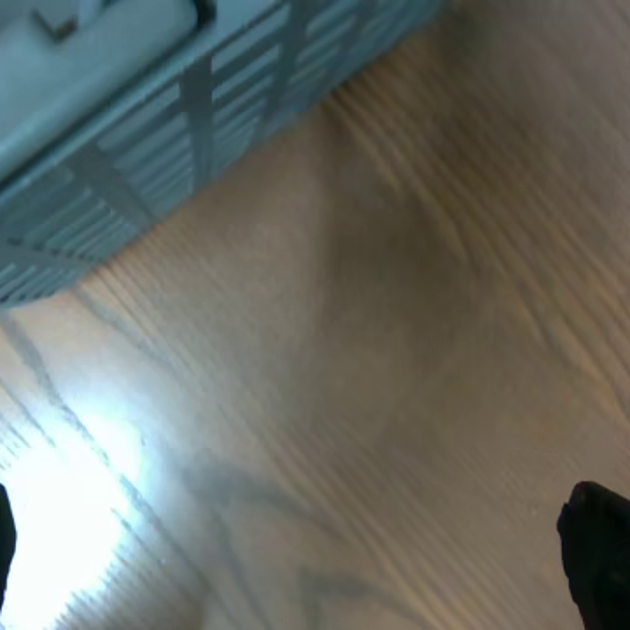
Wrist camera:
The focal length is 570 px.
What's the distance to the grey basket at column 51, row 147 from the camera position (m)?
0.085 m
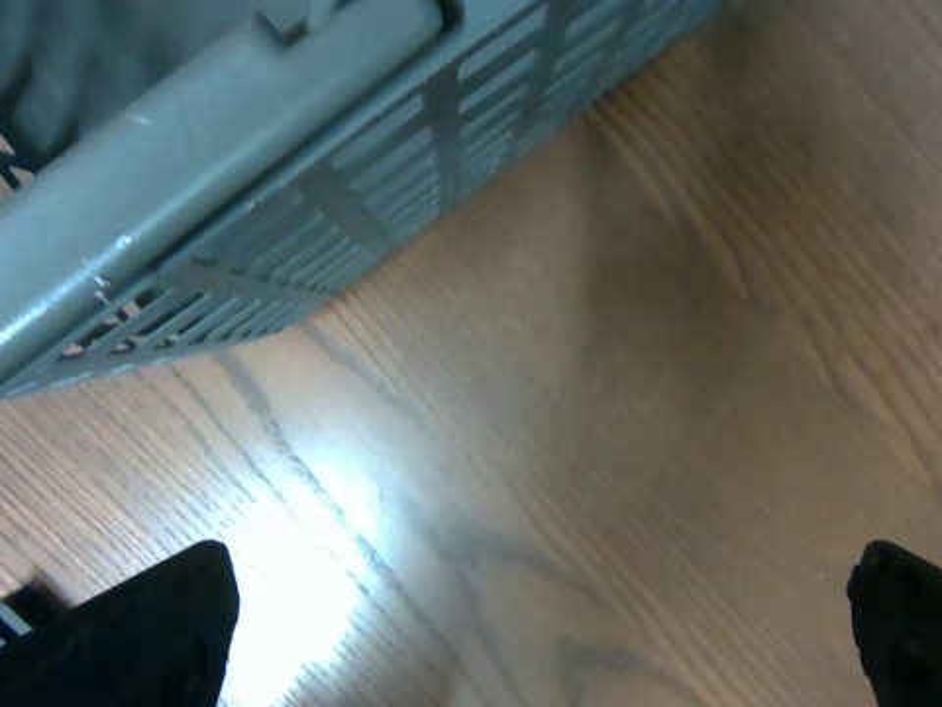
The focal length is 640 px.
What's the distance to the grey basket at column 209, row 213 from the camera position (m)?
0.082 m
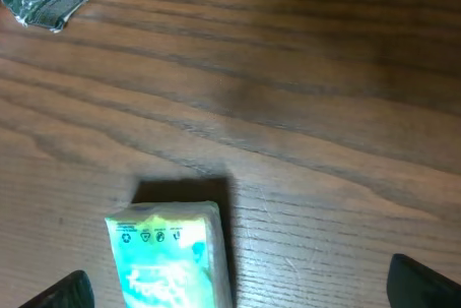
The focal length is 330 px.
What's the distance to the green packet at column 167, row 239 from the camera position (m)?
0.148 m
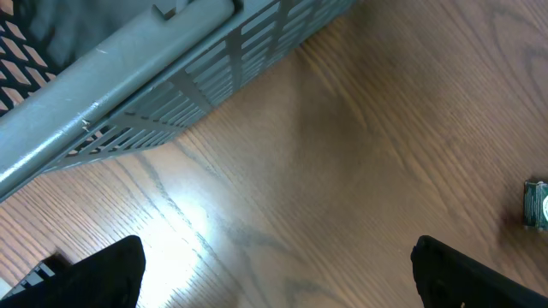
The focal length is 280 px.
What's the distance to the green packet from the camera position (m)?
0.370 m
